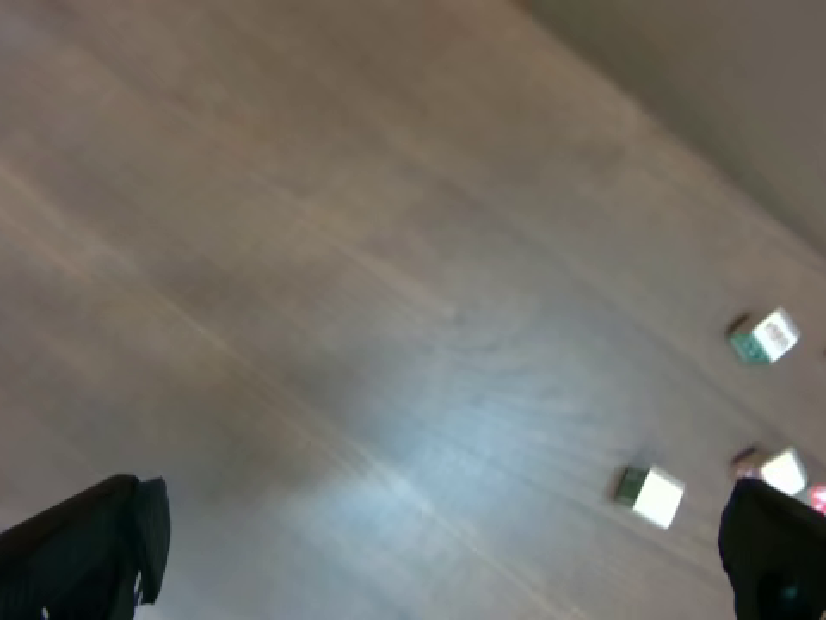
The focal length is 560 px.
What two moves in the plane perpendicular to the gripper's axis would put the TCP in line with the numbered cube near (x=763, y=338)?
right by 10.5 inches, then down by 5.5 inches
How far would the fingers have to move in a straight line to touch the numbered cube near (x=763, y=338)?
about 17.2 inches
